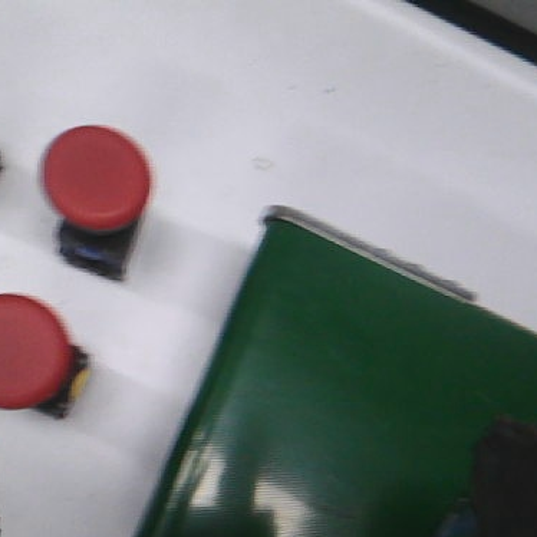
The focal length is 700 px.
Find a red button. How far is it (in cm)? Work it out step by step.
Location: (96, 171)
Opposite edges: (43, 179), (150, 179)
Span in pixels = 150 - 43 = 107 px
Actual span ~ 3.6 cm
Distance from the camera = focal length * actual span / span in pixels = 700 * 3.6 / 107 = 23.6 cm
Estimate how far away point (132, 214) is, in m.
0.242
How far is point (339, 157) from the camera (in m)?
0.339
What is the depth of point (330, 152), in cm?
33.9
